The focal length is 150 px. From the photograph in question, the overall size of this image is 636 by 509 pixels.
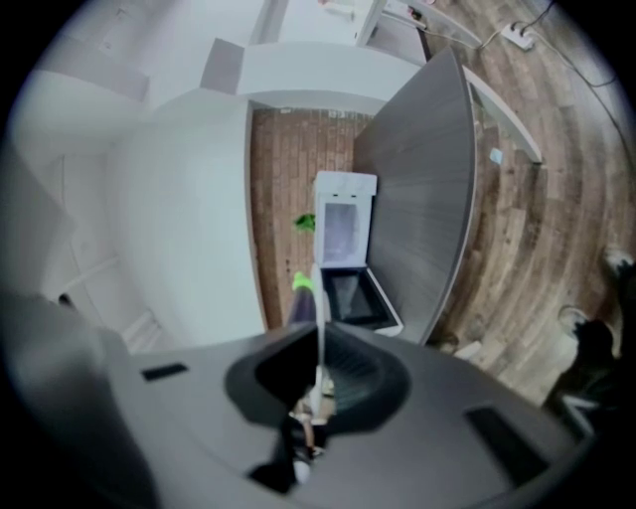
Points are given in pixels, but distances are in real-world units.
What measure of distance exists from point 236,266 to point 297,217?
0.53 m

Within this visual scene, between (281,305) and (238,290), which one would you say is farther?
(281,305)

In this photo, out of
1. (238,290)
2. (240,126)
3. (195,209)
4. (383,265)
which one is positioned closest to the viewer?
(383,265)

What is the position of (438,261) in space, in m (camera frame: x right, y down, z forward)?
(0.269, 0.022, 0.290)

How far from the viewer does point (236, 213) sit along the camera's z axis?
0.81 m

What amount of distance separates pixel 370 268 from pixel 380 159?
18.61 inches

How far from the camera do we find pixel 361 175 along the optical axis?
533 mm

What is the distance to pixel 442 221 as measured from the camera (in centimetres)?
27.4

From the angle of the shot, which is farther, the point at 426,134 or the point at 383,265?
the point at 383,265

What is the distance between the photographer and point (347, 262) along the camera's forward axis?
2.303 ft

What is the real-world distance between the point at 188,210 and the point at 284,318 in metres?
1.12

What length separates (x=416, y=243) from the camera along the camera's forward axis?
366 millimetres

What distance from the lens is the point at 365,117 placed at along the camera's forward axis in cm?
76.9

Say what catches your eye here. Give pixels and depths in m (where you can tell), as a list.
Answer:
- eggplant [303, 305]
- microwave [346, 231]: 0.882 m

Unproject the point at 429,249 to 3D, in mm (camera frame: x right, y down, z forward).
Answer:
(265, -8, 319)

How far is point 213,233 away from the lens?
83.2 cm

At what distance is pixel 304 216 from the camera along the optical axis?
26.87 inches

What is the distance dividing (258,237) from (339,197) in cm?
66.1
